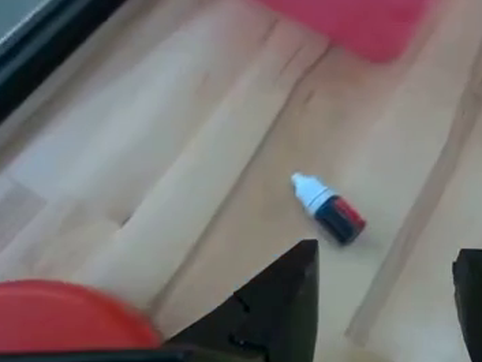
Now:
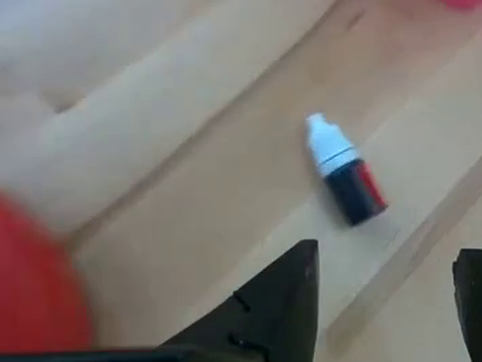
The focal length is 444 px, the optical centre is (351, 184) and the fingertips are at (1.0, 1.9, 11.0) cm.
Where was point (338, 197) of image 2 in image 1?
[326, 226]
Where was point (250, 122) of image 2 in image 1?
[252, 192]
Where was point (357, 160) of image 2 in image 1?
[333, 196]
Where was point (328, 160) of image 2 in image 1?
[312, 202]
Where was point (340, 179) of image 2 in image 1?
[325, 213]
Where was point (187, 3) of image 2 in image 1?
[188, 122]
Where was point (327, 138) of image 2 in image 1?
[307, 187]
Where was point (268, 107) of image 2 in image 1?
[262, 178]
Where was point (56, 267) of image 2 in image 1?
[142, 330]
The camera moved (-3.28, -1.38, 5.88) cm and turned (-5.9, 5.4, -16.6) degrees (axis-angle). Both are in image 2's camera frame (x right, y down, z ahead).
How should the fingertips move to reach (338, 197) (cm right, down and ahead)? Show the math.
In image 1: (326, 226)
Lens distortion: small
Corrected for the turn = (326, 226) rotated by (5.9, -5.4, 16.6) degrees = (280, 166)
Disparity in x = 280 − 338 = -58 px
Pixels from centre = 280 − 351 = -71 px
Depth = (focal length × move right − pixels from centre × move ahead) ÷ disparity = (444 × (-3.28) − (-71) × 5.88) ÷ (-58) = (-1456.32 − (-417.48)) ÷ (-58) = -1038.84 ÷ (-58) = 17.9 cm
Right of the camera = (x − centre x) × depth ÷ focal length = (338 − 351) × 17.9 ÷ 444 = -0.5 cm
Down from the camera = (y − centre y) × depth ÷ focal length = (197 − 184) × 17.9 ÷ 444 = 0.5 cm
From the fingertips = (right, down, depth) − fingertips = (-0.5, 0.5, 17.9) − (1.0, 1.9, 11.0) = (-1.5, -1.4, 6.9) cm
Between the fingers? no
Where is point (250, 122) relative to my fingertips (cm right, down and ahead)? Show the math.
In image 1: (252, 192)
Lens distortion: small
Corrected for the turn = (252, 192) rotated by (5.9, -5.4, 16.6) degrees = (215, 111)
Disparity in x = 215 − 250 = -35 px
Pixels from centre = 215 − 351 = -136 px
Depth = (focal length × move right − pixels from centre × move ahead) ÷ disparity = (444 × (-3.28) − (-136) × 5.88) ÷ (-35) = (-1456.32 − (-799.68)) ÷ (-35) = -656.64 ÷ (-35) = 18.8 cm
Right of the camera = (x − centre x) × depth ÷ focal length = (250 − 351) × 18.8 ÷ 444 = -4.3 cm
Down from the camera = (y − centre y) × depth ÷ focal length = (122 − 184) × 18.8 ÷ 444 = -2.6 cm
From the fingertips = (right, down, depth) − fingertips = (-4.3, -2.6, 18.8) − (1.0, 1.9, 11.0) = (-5.3, -4.5, 7.8) cm
Between the fingers? no
